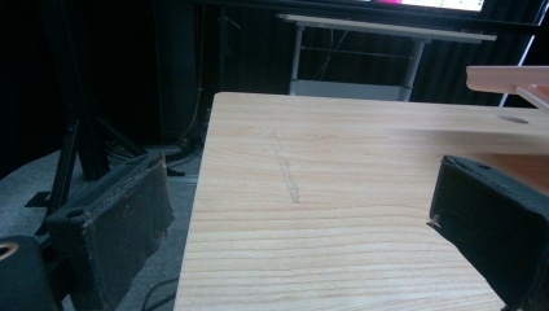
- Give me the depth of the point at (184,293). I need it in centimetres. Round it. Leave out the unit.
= 16
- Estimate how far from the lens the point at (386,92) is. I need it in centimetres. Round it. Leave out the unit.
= 133
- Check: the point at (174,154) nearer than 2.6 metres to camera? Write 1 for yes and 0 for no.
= 1
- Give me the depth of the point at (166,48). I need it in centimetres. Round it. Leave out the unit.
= 117
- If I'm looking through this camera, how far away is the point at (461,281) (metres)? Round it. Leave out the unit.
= 0.18
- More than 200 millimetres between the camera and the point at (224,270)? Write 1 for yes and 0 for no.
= 0
